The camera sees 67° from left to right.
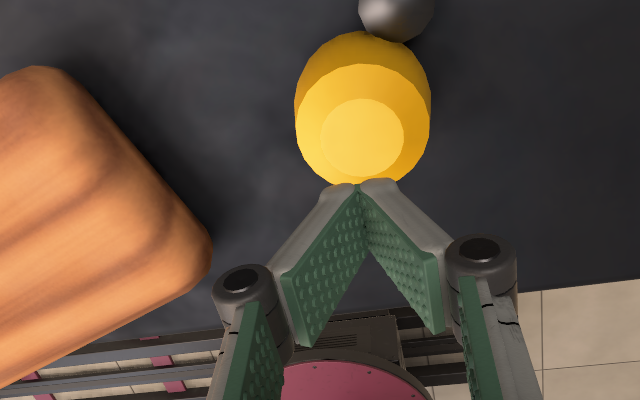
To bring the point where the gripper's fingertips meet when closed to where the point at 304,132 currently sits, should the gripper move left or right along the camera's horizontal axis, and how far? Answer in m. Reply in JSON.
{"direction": "left", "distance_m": 0.021}

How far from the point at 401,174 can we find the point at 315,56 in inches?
2.83

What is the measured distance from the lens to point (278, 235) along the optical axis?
30.7cm

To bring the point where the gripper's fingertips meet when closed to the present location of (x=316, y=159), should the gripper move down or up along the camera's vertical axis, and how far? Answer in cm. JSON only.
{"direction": "up", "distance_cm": 2.7}

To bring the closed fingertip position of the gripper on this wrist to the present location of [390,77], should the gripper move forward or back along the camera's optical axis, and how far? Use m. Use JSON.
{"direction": "forward", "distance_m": 0.045}

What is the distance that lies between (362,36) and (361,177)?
69 mm

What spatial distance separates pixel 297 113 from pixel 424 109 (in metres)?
0.056

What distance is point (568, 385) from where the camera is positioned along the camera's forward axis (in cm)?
133.6

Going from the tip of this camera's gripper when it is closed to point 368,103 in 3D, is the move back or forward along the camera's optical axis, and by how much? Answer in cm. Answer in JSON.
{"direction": "forward", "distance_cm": 4.3}

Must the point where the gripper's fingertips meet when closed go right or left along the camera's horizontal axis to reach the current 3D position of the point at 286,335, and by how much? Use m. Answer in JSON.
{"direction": "left", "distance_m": 0.023}

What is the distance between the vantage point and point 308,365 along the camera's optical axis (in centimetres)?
101.0

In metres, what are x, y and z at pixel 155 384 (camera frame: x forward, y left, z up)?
(1.467, 0.500, -0.561)

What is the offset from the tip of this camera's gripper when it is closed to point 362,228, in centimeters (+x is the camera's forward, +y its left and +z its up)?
(0.1, 0.0, -0.1)

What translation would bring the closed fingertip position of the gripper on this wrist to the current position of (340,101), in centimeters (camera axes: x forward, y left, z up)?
(4.4, 0.6, 4.9)

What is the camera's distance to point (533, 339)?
126.6cm

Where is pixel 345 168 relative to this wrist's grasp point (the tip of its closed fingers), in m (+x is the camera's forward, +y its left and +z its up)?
(0.058, 0.003, 0.022)

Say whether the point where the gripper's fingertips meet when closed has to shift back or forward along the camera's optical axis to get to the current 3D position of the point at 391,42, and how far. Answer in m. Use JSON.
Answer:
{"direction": "forward", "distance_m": 0.073}

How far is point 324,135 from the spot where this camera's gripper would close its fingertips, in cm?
6.4

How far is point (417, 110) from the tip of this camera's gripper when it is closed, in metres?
0.073

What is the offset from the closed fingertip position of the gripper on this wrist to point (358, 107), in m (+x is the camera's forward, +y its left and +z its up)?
(0.044, -0.002, 0.047)
